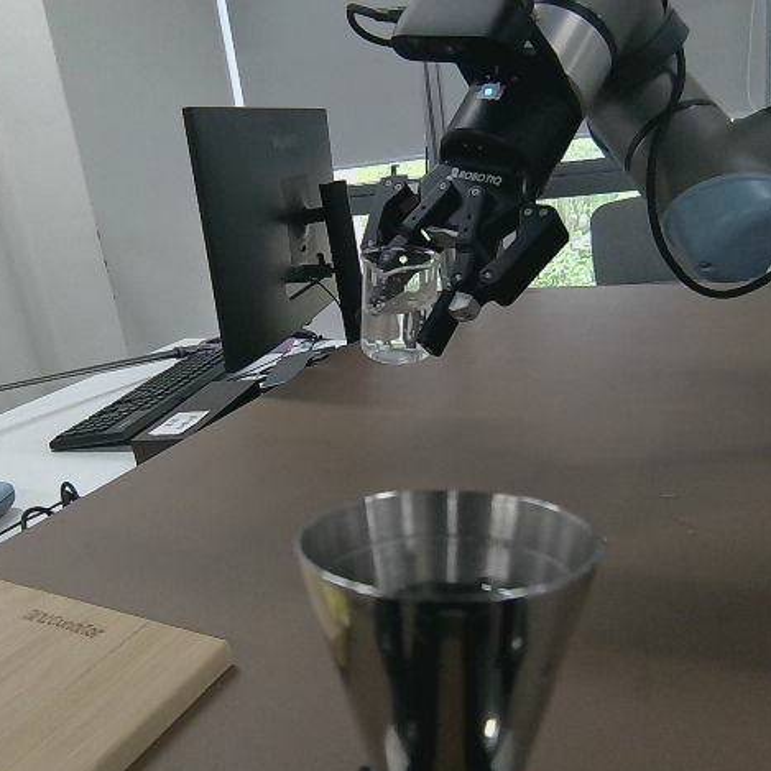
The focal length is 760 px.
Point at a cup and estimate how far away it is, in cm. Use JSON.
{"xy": [400, 275], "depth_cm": 43.9}
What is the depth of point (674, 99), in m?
0.49
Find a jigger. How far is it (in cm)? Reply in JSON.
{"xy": [424, 683], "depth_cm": 12.4}
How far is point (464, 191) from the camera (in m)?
0.46
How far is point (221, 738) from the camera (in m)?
0.40
